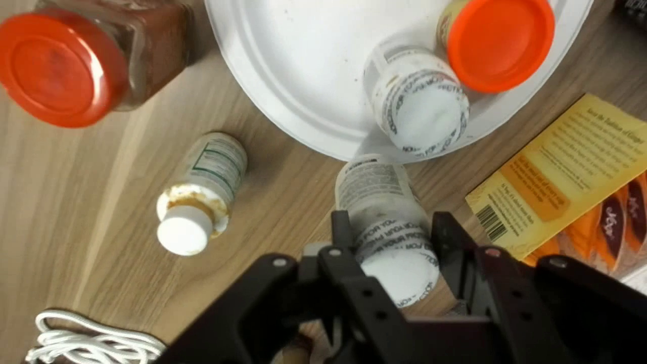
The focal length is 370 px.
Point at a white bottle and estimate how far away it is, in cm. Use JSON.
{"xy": [424, 111], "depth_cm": 17.4}
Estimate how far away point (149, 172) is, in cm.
28.8
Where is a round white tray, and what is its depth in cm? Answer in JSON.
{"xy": [283, 66], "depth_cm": 23.6}
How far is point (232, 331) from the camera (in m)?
0.089
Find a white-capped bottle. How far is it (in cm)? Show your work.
Position in the image: (201, 187)
Edges: (178, 178), (229, 213)
Size in pixels = √((229 - 178)² + (213 - 178)²) = 62 px
True size ≈ 3.5 cm
Depth = focal length × true size / size in pixels = 370 × 3.5 / 62 = 20.9 cm
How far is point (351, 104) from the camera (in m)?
0.255
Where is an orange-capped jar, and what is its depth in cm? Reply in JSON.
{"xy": [500, 40], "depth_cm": 18.6}
